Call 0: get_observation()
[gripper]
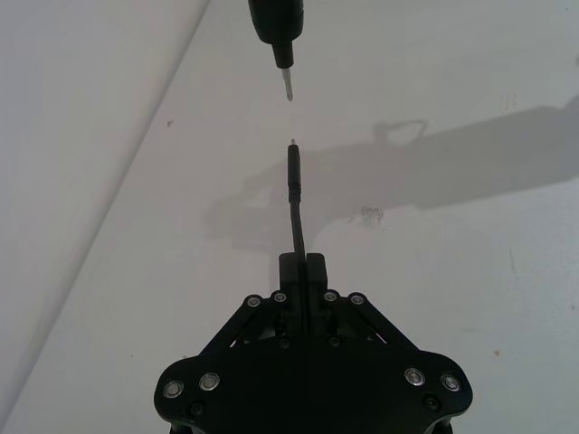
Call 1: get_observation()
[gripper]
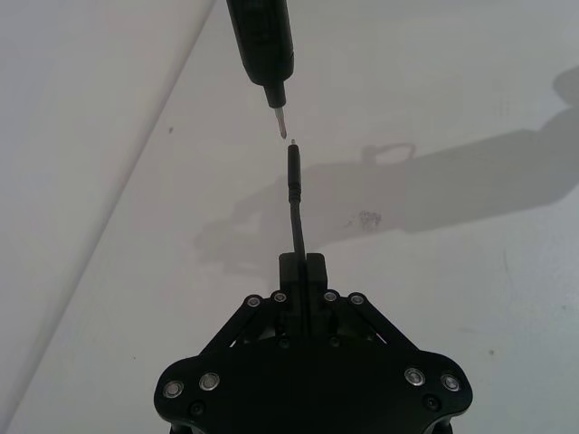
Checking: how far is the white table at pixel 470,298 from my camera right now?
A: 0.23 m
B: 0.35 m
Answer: A
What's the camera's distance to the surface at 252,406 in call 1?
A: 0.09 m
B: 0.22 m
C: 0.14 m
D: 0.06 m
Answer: A
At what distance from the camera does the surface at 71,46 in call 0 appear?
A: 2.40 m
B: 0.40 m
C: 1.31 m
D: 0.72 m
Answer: B
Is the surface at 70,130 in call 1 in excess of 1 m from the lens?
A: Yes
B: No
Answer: B
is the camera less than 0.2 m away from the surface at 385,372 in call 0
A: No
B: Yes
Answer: B
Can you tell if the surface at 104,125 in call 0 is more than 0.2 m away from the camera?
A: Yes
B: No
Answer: A
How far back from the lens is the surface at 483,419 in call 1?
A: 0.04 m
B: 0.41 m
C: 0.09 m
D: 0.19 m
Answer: D
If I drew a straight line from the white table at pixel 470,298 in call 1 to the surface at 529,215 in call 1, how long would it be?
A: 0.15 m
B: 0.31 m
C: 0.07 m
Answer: C
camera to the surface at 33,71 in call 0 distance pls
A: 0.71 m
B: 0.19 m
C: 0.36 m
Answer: C
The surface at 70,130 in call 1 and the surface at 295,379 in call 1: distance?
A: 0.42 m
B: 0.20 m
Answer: A
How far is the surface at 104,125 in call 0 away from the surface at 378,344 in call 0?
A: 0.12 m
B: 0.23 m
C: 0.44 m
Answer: C
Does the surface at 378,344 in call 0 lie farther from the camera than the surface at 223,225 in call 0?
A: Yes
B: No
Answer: B
